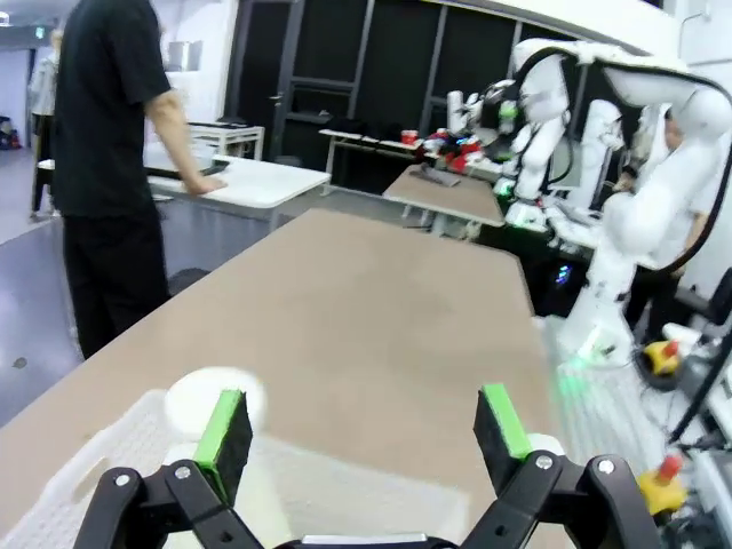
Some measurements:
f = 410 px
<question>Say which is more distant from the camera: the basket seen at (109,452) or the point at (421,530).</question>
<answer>The point at (421,530)</answer>
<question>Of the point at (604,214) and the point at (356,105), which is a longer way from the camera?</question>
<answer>The point at (356,105)</answer>
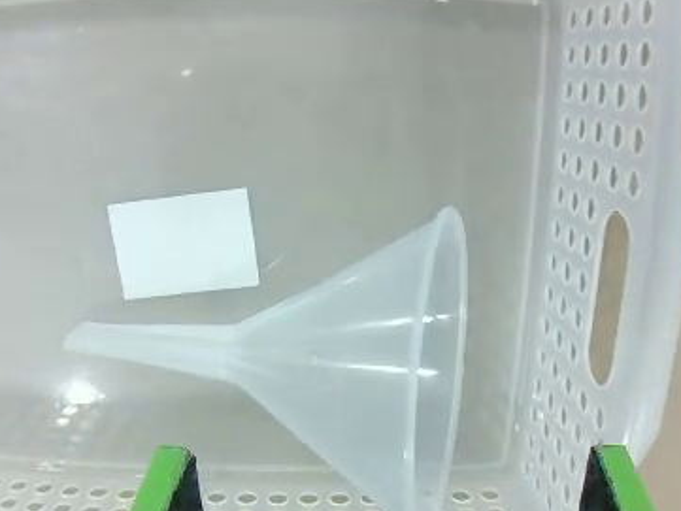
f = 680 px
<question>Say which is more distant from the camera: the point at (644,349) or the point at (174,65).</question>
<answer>The point at (174,65)</answer>
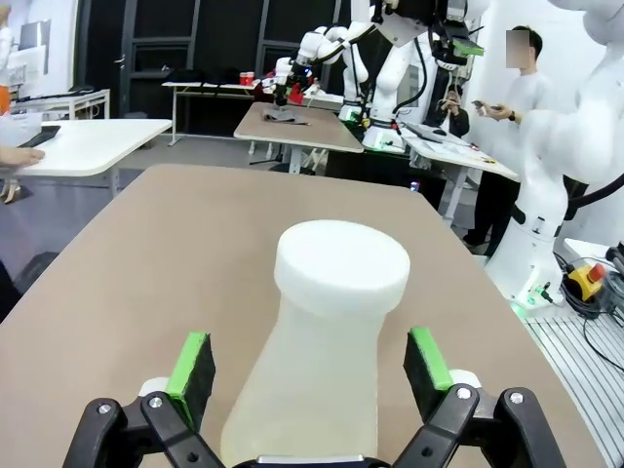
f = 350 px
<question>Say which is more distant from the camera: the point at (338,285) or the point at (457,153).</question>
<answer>The point at (457,153)</answer>
